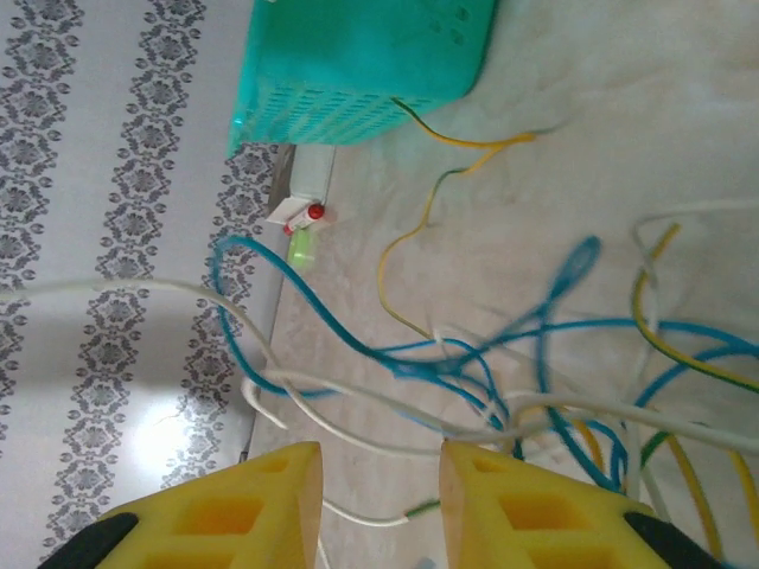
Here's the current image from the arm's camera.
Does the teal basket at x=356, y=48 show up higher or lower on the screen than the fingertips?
Higher

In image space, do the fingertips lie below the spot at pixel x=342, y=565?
No

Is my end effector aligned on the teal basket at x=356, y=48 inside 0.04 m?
No

